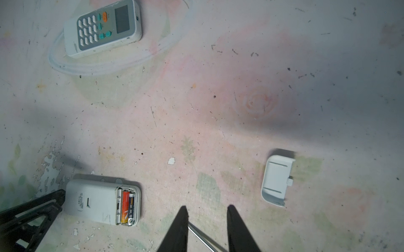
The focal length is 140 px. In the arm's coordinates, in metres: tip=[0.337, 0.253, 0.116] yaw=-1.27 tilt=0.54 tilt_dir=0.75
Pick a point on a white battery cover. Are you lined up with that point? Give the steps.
White battery cover: at (277, 181)
Where the gripper would land: (222, 172)
Error right in the picture ≈ 0.068 m
Error up in the picture ≈ -0.006 m
Picture right, in the arm's axes = (cos(yaw), sin(yaw)) = (cos(-1.27), sin(-1.27)) = (0.296, -0.955)
Picture up, in the arm's axes = (-sin(yaw), cos(yaw)) = (0.955, 0.296)
Move = error right · picture right + error up · picture up = 0.068 · (0.296, -0.955) + (-0.006) · (0.955, 0.296) = (0.014, -0.067) m
New position = tip + move = (0.337, 0.253) + (0.014, -0.067) = (0.351, 0.186) m
Distance to move = √(0.014² + (-0.067)²) = 0.068 m
Lined up (within 0.02 m)? 0.068 ≥ 0.02, so no
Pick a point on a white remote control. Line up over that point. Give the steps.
White remote control: at (93, 201)
Where the gripper would land: (222, 172)
Error right in the picture ≈ -0.202 m
Error up in the picture ≈ -0.048 m
Picture right, in the arm's axes = (cos(yaw), sin(yaw)) = (cos(-1.27), sin(-1.27)) = (0.296, -0.955)
Picture up, in the arm's axes = (-sin(yaw), cos(yaw)) = (0.955, 0.296)
Move = error right · picture right + error up · picture up = -0.202 · (0.296, -0.955) + (-0.048) · (0.955, 0.296) = (-0.106, 0.179) m
New position = tip + move = (0.337, 0.253) + (-0.106, 0.179) = (0.231, 0.432) m
Distance to move = √((-0.106)² + 0.179²) = 0.208 m
Lined up to begin with (within 0.02 m)? 0.208 ≥ 0.02, so no
